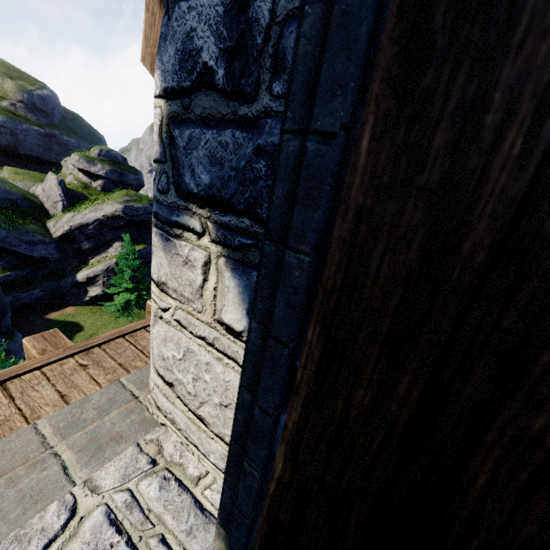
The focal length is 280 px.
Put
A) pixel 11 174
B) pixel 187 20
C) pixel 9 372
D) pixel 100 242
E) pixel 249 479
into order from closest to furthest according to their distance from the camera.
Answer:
pixel 249 479 < pixel 187 20 < pixel 9 372 < pixel 100 242 < pixel 11 174

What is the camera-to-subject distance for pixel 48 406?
1968 mm

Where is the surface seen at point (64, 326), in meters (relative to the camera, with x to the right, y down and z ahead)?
(-22.92, 5.55, 29.88)

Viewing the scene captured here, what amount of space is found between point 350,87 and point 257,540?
2.59ft

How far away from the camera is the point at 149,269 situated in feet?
114

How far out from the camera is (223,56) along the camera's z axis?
1006mm

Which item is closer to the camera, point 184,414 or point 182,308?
point 182,308

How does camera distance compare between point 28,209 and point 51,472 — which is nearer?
point 51,472

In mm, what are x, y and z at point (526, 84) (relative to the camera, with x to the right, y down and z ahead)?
(187, -142, 205)

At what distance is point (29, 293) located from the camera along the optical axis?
30578mm

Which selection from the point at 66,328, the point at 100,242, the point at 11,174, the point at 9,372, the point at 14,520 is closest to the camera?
the point at 14,520

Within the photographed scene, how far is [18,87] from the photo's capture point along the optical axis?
45.3 meters

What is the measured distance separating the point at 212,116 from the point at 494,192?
111 centimetres

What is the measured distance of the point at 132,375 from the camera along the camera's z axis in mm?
2264

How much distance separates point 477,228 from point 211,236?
1100 millimetres

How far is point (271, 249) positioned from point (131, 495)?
177 centimetres

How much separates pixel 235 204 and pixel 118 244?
35539mm

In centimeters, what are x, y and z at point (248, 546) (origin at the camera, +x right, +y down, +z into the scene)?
(-8, 81, 82)

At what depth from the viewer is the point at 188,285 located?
54.9 inches

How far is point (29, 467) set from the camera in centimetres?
153

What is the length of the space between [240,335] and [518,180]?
1.16 meters

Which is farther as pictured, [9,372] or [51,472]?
[9,372]

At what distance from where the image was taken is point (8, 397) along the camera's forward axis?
1.98 metres
